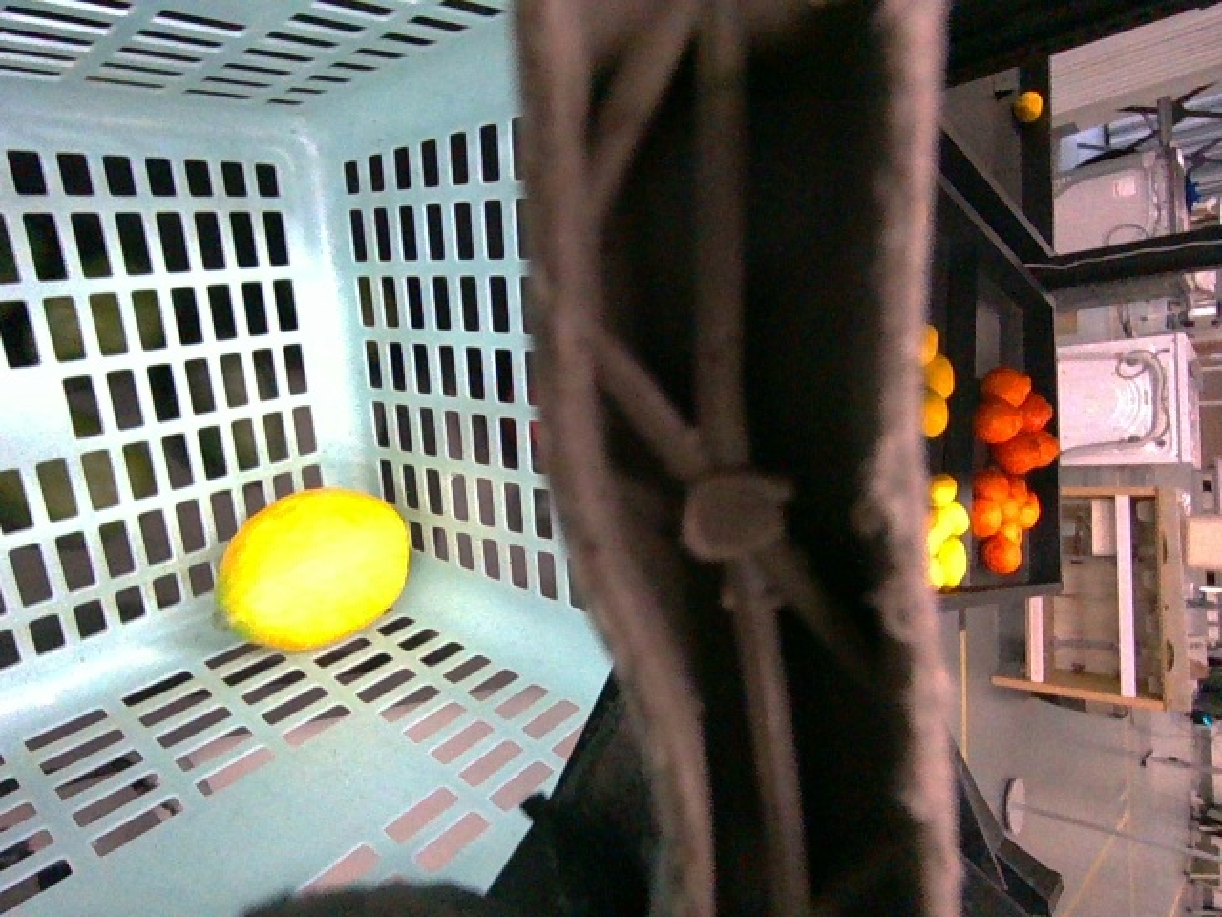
Q: open gripper how much for the lemon?
A) 0.075 m
B) 0.042 m
C) 0.134 m
A: A
Q: distance camera the lemon
A) 0.066 m
B) 0.141 m
C) 0.299 m
D) 0.635 m
A: C
